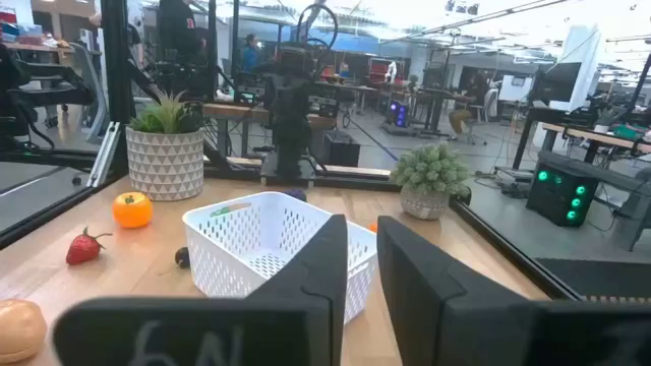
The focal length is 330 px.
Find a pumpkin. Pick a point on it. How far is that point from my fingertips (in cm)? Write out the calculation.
Where the fingertips would meet: pixel (356, 236), depth ≈ 10.9 cm
Pumpkin: pixel (132, 203), depth ≈ 48.5 cm
Forward = object depth − fingertip depth = 48.5 − 10.9 = 37.6 cm
Right of the fingertips ≈ -29.5 cm
Down from the fingertips ≈ 1.6 cm
Total distance = √(forward² + right² + down²) = √(37.6² + (-29.5)² + 1.6²) = 47.8 cm
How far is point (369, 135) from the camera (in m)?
4.675
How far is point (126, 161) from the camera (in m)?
0.713
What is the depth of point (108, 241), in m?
0.457
